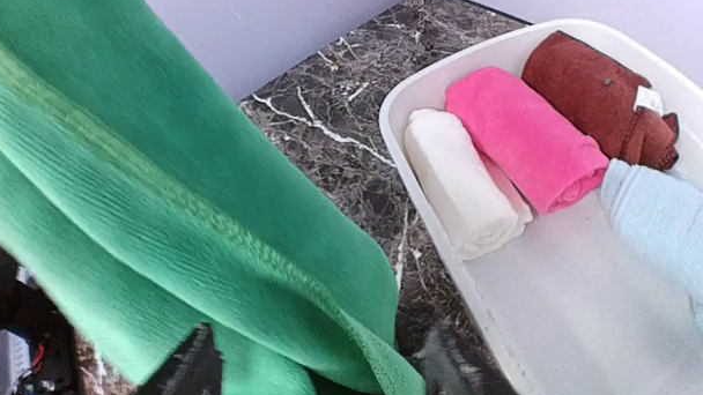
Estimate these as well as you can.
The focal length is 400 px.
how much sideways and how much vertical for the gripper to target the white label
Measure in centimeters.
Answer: 27.3 centimetres to the right, 1.1 centimetres up
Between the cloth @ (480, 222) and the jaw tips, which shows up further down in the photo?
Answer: The jaw tips
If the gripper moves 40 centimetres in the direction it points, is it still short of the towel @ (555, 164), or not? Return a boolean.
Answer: False
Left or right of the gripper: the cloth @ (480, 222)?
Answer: Right
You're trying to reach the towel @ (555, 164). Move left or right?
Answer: Right
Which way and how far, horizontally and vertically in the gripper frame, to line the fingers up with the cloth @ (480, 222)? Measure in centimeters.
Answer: 11.0 centimetres to the right, 7.5 centimetres down
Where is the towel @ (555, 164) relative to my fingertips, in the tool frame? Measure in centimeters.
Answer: 17.3 centimetres to the right, 4.0 centimetres down, 16.7 centimetres forward
